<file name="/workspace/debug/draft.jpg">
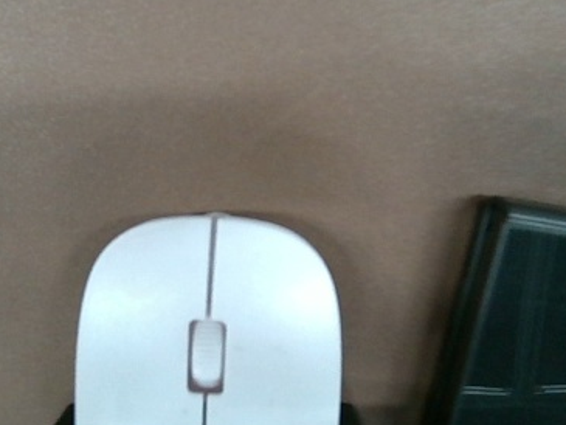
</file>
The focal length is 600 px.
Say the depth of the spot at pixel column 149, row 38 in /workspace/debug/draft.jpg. 125 mm
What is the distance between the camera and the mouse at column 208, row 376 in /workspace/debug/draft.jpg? 127 mm
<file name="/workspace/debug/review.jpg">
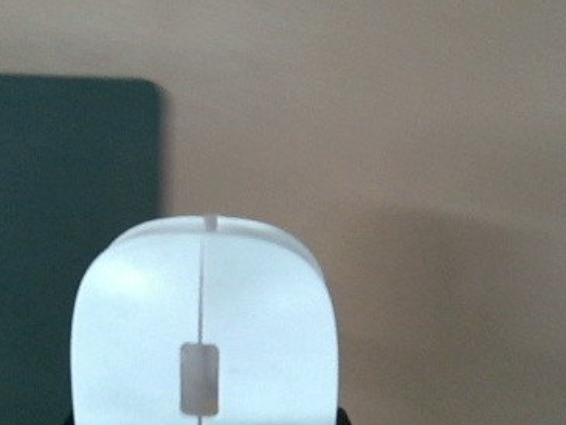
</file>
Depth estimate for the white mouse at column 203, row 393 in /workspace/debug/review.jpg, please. 133 mm
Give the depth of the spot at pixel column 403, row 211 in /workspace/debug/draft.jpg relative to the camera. 134 mm
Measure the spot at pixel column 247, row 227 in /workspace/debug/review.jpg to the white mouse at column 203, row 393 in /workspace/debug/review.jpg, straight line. 39 mm
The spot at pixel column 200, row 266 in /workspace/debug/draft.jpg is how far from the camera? 126 mm
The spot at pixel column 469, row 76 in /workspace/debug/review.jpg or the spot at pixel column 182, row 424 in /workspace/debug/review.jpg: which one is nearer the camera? the spot at pixel column 182, row 424 in /workspace/debug/review.jpg
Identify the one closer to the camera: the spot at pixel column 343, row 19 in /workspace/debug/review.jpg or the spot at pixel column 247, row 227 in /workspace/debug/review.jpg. the spot at pixel column 247, row 227 in /workspace/debug/review.jpg
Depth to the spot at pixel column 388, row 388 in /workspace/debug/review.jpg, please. 244 mm
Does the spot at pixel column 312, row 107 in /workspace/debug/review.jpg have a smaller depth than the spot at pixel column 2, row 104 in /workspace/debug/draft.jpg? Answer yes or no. no
